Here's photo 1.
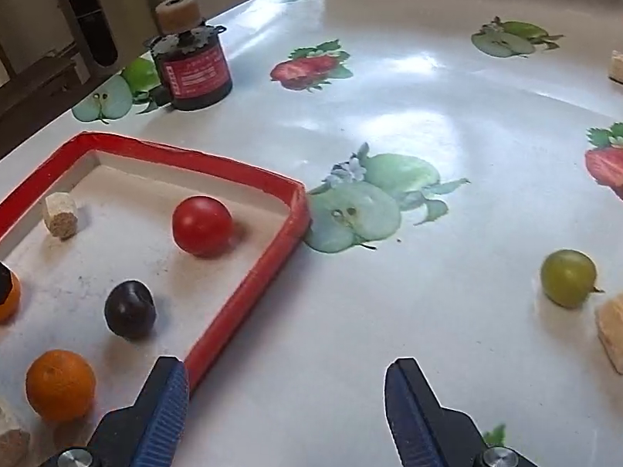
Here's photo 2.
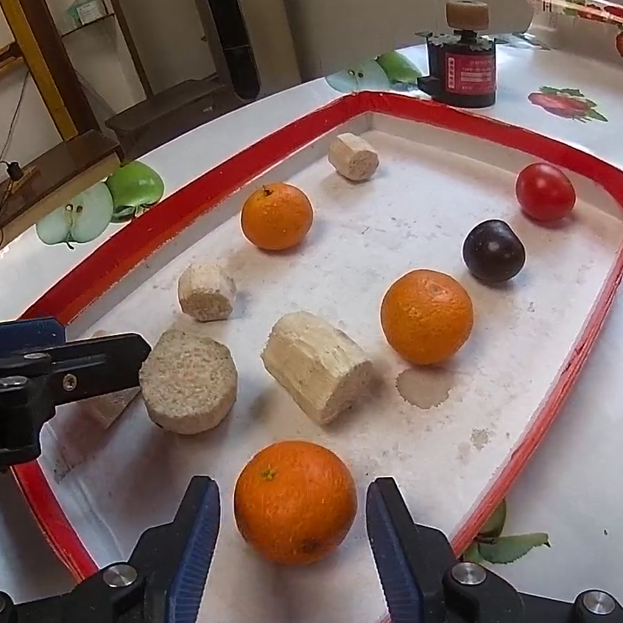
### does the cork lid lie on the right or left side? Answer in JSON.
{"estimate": "right"}

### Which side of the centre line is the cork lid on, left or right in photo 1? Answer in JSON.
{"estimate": "left"}

